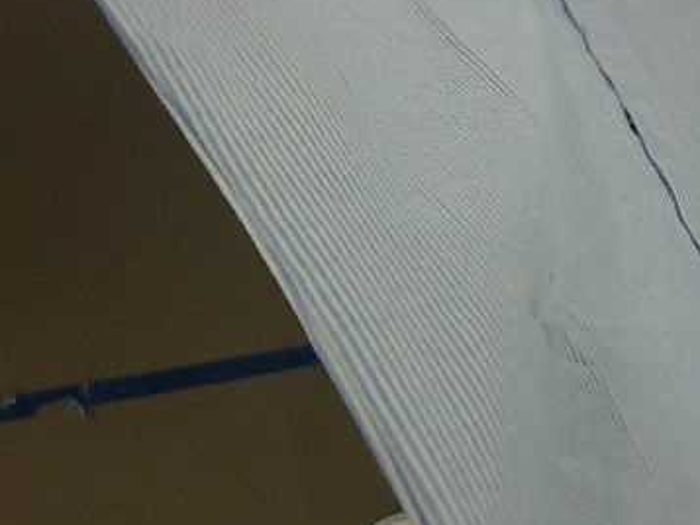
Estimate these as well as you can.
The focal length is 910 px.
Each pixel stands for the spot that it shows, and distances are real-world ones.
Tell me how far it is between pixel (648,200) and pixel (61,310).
24 centimeters
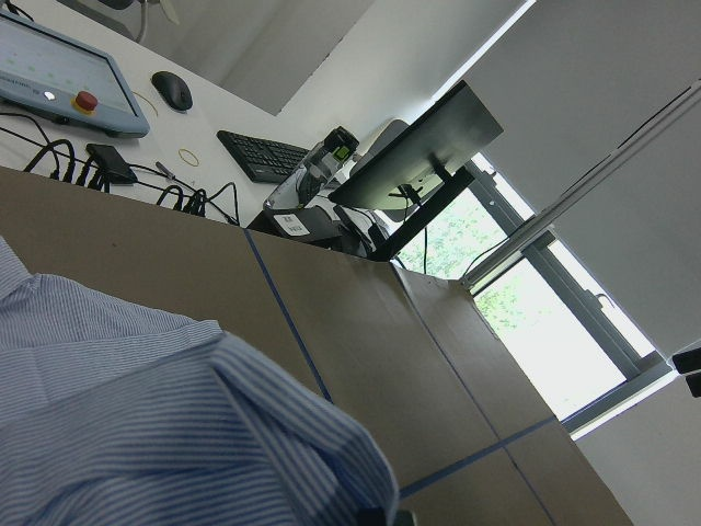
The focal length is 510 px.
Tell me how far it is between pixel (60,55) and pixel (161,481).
87 centimeters
